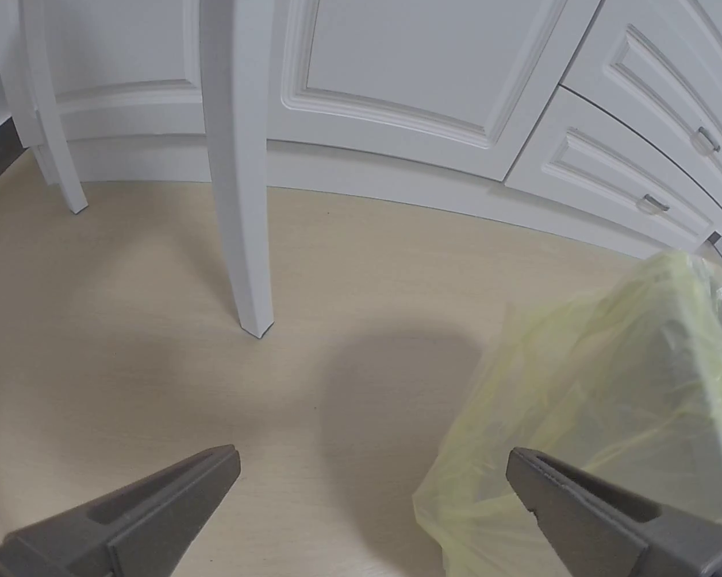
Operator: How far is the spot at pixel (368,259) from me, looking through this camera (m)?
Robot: 0.395 metres.
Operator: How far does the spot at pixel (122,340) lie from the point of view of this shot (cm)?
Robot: 25.3 centimetres.
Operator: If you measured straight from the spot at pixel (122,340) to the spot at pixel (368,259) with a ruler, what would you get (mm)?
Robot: 304 millimetres.
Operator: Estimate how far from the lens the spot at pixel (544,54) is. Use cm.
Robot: 28.6 centimetres.
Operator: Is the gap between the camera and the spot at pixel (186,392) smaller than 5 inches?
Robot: No.
